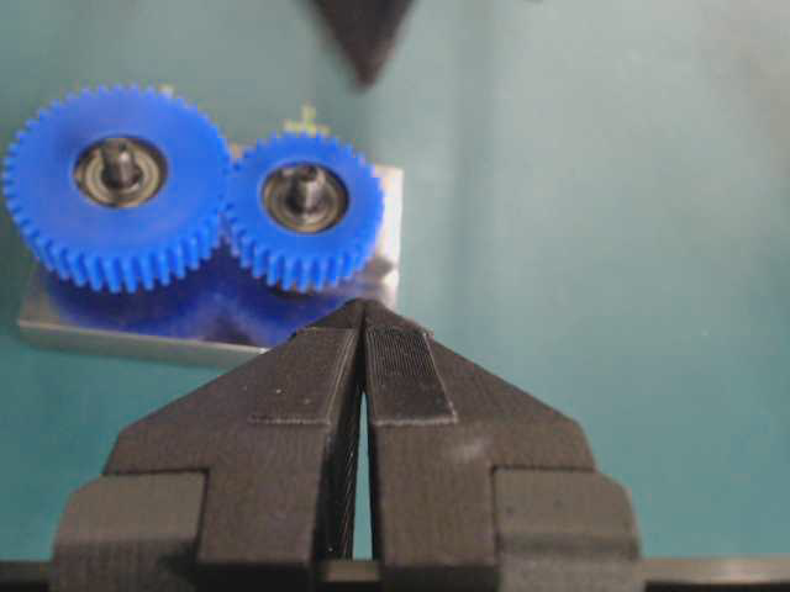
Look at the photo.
Q: The small gear at pixel (305, 210) width?
A: 5.9cm
Q: Depth reading at the big gear at pixel (119, 185)?
A: 28.9cm
